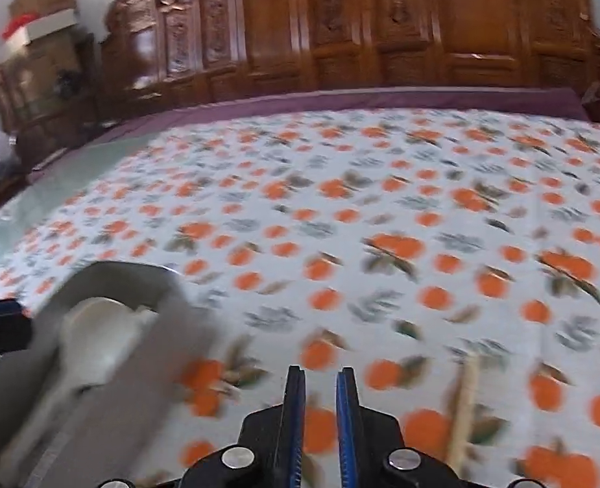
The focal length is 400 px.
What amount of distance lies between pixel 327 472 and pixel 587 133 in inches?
21.04

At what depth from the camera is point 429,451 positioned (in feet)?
0.556

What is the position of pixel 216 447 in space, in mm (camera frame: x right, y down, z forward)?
(-47, 111, 197)

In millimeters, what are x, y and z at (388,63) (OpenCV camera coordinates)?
(273, -577, 1158)

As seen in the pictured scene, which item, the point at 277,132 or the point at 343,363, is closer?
the point at 343,363

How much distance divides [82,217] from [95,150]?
0.457 metres

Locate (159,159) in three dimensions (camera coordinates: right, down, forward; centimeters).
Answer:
(-24.6, -15.1, 65.9)

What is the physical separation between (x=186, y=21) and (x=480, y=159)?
150.9 cm

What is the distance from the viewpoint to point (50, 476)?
0.141 meters

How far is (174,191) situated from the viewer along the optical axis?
0.514 meters

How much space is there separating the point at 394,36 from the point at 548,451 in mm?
1241

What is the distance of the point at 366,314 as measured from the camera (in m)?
0.258

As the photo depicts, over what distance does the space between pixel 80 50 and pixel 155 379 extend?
2249 mm

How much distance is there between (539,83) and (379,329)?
3.572ft

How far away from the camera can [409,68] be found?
44.54 inches

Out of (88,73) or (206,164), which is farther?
(88,73)

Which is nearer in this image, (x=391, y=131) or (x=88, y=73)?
(x=391, y=131)

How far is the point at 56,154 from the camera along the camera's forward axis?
1.550 m

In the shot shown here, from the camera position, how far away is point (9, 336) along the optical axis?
0.154m

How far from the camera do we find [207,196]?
0.470 m

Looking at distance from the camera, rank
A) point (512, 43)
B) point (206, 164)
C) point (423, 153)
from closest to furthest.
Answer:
point (423, 153) < point (206, 164) < point (512, 43)

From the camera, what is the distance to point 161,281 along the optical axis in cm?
26.3

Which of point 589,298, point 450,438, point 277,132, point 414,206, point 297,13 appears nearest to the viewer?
point 450,438
